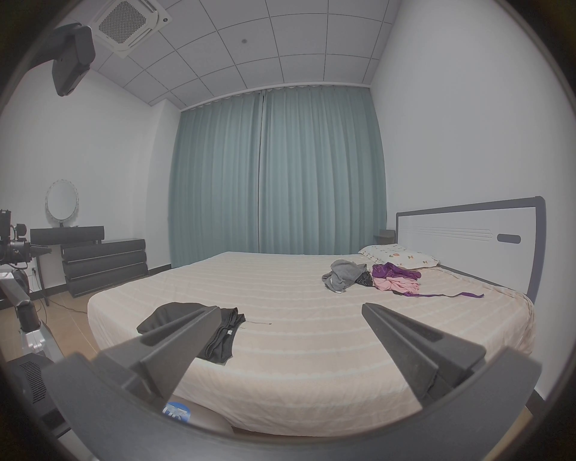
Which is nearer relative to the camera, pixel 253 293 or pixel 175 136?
pixel 253 293

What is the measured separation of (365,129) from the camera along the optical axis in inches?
70.47

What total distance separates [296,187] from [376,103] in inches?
68.72

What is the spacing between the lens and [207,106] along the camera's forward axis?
6.828ft

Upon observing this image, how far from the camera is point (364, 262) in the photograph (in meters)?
1.208

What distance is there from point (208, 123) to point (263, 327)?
2.922 m

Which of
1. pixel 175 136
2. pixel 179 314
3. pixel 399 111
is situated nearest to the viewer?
pixel 179 314

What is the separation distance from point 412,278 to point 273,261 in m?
1.051

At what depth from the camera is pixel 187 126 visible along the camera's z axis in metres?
2.140

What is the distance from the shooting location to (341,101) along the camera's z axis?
1.807 meters

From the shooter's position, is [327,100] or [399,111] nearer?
[399,111]

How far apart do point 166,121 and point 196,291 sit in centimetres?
295.2

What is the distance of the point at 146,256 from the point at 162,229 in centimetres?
50.5

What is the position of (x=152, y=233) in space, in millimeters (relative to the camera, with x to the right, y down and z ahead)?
(-2071, 45, 1916)

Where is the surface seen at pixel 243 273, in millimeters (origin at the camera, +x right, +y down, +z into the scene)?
(-292, 281, 989)

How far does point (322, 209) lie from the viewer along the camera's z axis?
1.925 meters

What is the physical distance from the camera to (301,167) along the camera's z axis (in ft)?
6.337

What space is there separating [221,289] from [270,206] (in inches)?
56.42

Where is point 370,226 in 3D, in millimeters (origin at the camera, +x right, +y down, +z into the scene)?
(1075, -62, 1878)

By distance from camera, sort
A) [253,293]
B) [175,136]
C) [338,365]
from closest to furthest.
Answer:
[338,365] < [253,293] < [175,136]

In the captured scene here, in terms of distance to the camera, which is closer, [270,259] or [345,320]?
[345,320]

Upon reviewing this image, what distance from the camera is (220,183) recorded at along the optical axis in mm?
2084

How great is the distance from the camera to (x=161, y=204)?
81.35 inches
